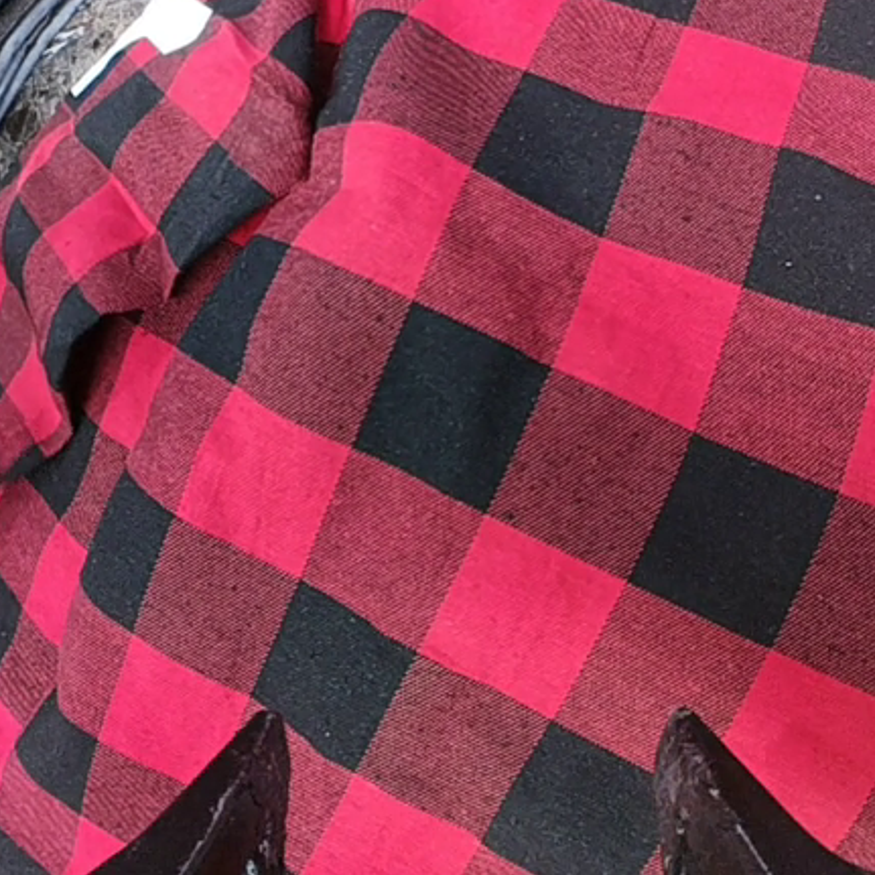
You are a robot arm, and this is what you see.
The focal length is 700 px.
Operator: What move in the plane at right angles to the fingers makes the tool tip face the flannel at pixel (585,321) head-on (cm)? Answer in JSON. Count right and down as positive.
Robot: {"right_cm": 2.8, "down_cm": -2.8}
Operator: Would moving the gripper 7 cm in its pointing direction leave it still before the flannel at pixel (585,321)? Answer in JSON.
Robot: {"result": true}
